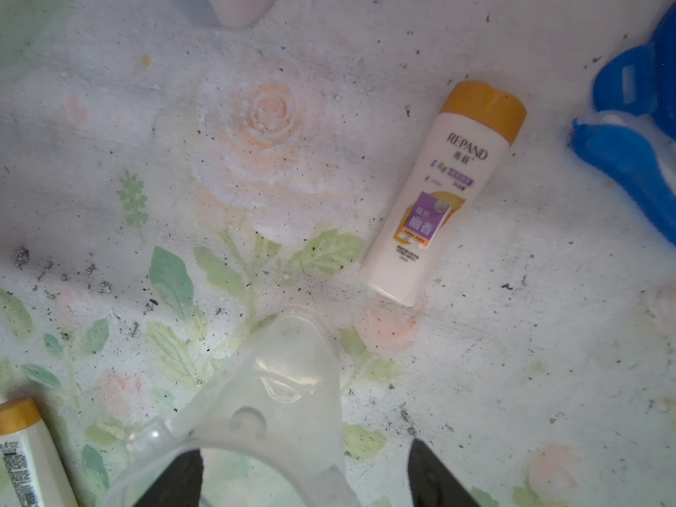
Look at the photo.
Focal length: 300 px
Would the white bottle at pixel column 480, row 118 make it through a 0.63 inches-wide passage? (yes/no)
no
